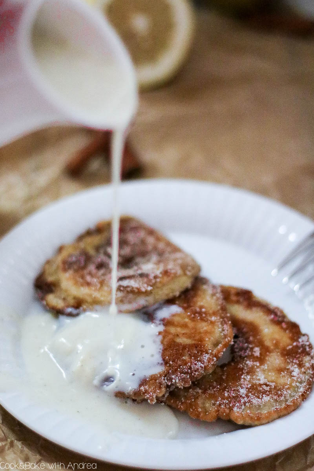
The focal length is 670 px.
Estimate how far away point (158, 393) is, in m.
0.289
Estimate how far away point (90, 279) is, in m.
0.334
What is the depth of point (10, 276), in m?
0.342
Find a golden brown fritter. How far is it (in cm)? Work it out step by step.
Pixel: (135, 270)
Edges: (35, 282), (191, 258)
Size in pixels = sqrt((191 - 35)^2 + (282 - 258)^2) = 158 px
Real size: about 8.0 cm
Distance = focal length * real size / size in pixels = 670 * 8.0 / 158 = 33.9 cm
